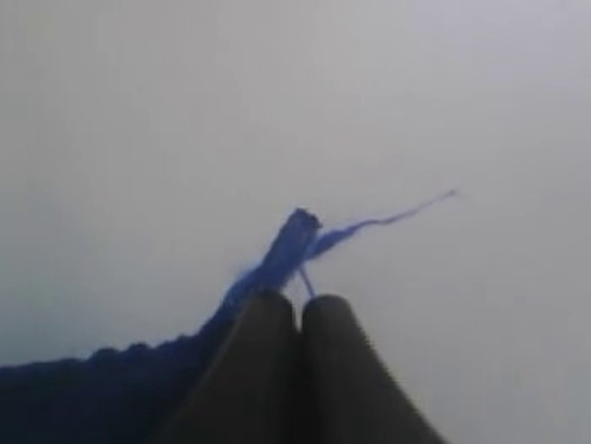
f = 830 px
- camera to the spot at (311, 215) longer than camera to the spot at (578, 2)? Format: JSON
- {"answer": false}
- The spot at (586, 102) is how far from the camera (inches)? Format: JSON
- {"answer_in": 7.7}
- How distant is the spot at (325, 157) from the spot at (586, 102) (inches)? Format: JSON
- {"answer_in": 2.6}
